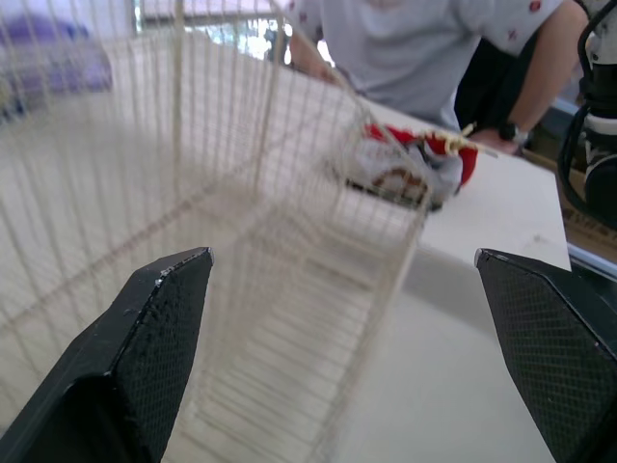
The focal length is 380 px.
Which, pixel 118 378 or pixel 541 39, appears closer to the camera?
pixel 118 378

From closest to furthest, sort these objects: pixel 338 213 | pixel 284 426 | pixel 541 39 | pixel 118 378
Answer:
pixel 118 378 → pixel 284 426 → pixel 338 213 → pixel 541 39

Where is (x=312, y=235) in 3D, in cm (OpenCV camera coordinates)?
(0.2, 0.4, 36.6)

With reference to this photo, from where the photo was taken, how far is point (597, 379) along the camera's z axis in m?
0.060

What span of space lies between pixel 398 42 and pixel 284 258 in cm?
69.4

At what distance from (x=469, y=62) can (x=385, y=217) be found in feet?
2.092

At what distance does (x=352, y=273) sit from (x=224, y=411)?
0.162 metres

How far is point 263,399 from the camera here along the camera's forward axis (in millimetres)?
234

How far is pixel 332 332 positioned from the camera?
28.6 centimetres

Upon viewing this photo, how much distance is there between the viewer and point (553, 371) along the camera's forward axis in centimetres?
7.1

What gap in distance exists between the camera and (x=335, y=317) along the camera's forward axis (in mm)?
298

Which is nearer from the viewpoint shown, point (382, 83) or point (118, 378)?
point (118, 378)

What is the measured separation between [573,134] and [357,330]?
0.238 meters

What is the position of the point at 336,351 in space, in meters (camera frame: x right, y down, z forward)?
(0.019, 0.086, 0.273)

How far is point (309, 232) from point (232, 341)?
140 mm

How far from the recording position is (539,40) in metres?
0.776

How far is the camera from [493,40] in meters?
0.799

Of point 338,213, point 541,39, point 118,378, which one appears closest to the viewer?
point 118,378

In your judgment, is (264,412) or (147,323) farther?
(264,412)

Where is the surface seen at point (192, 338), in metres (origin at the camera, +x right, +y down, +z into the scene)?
(-0.026, 0.024, 0.084)

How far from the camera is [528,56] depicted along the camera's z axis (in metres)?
0.822

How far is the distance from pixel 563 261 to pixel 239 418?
1.369 ft

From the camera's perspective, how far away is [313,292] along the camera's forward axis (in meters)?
0.313
